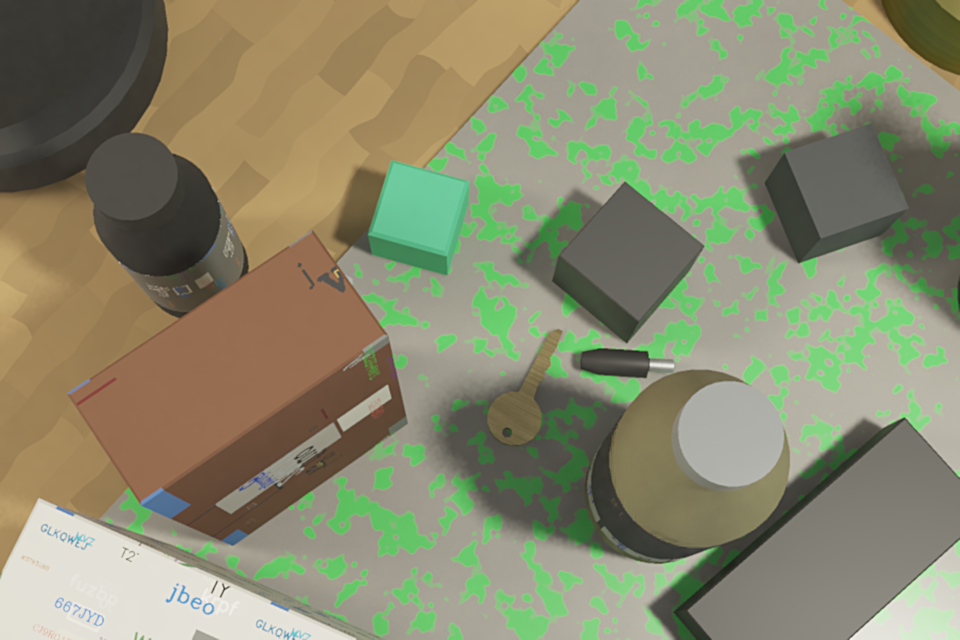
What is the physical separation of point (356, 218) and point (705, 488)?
22.0 cm

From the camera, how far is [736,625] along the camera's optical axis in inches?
20.10

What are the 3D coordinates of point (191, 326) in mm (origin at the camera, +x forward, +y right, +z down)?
(395, -81, 2)

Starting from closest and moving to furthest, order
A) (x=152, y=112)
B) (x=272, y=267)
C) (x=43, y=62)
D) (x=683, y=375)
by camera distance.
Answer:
1. (x=272, y=267)
2. (x=683, y=375)
3. (x=43, y=62)
4. (x=152, y=112)

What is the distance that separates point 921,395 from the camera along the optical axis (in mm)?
560

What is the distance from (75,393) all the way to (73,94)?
0.20 m

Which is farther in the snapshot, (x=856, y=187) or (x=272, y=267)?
(x=856, y=187)

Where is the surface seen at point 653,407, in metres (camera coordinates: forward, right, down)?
(0.433, 0.053, 0.027)

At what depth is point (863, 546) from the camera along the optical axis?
51.8 centimetres

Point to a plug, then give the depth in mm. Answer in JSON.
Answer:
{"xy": [623, 363], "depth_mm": 550}

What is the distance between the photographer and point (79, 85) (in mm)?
549

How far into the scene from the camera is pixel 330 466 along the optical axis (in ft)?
1.72

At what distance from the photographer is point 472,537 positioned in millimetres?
544

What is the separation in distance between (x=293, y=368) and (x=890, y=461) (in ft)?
0.81

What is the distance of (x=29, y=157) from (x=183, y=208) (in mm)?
107

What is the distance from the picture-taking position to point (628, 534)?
19.12 inches

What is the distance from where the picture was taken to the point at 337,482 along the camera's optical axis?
1.799 feet

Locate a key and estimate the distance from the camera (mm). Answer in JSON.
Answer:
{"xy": [522, 402], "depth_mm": 553}

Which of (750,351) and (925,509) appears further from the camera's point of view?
(750,351)
